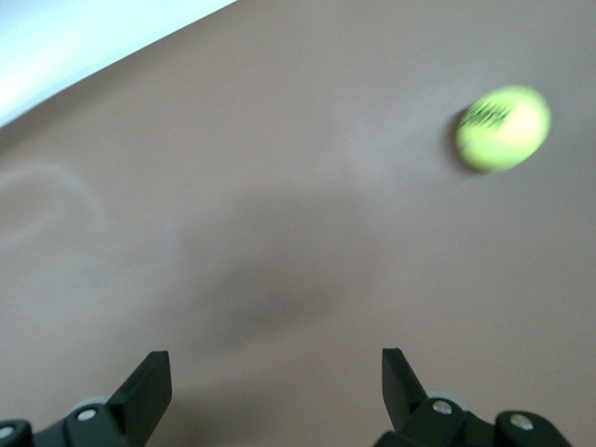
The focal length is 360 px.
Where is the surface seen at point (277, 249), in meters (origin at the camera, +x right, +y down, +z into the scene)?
(-0.024, 0.026, 0.390)

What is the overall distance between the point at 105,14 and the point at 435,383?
52.8 cm

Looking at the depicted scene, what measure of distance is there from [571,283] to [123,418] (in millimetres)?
418

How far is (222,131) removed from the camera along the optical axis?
0.380 m

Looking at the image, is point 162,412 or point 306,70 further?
point 306,70

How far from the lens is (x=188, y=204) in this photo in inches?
15.48

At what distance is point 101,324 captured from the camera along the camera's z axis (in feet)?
1.379

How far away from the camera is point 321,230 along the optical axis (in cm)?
38.3

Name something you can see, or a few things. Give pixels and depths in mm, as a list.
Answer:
- ball (502, 128): 297 mm

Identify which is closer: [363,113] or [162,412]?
[162,412]

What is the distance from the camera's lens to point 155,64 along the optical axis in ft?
1.242

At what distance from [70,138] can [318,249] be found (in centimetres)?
30.1

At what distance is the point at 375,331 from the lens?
1.284 ft

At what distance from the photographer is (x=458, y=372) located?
1.271ft

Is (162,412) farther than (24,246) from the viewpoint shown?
No

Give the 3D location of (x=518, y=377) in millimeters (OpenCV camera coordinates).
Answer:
(233, 163, 382)

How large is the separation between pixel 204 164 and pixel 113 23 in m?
0.174

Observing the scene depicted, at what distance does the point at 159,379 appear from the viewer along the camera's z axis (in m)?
0.139
